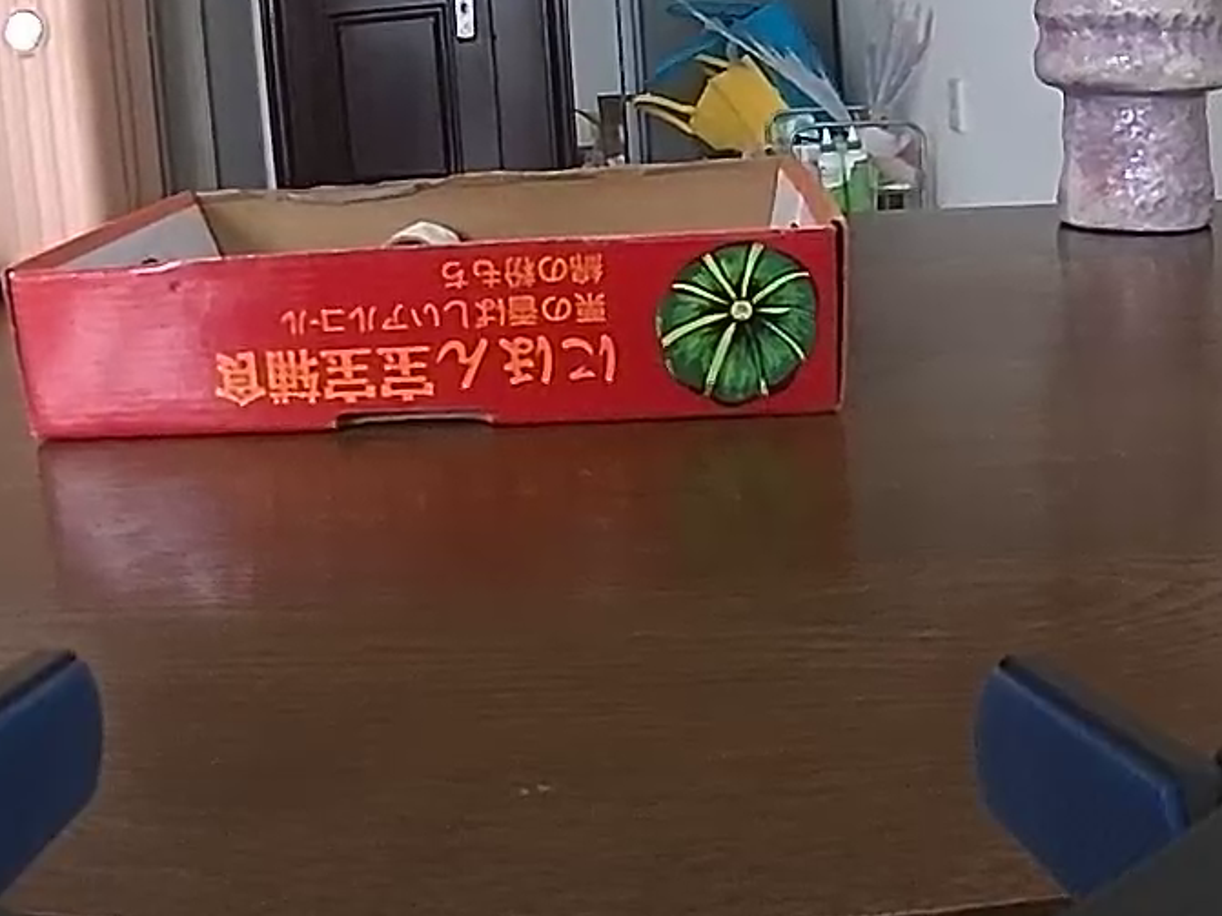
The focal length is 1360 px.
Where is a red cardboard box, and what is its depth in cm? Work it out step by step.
Pixel: (614, 292)
Edge pixels: (14, 334), (841, 281)
Span in the image = √((841 − 14)² + (334 − 281)²) = 829 px
Actual span ≈ 31.9 cm
Distance = focal length × actual span / span in the image = 1360 × 31.9 / 829 = 52.3 cm
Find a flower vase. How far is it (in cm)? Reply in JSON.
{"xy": [1131, 4], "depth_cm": 76.7}
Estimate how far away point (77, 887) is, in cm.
23.5
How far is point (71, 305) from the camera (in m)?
0.505
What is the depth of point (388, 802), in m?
0.263
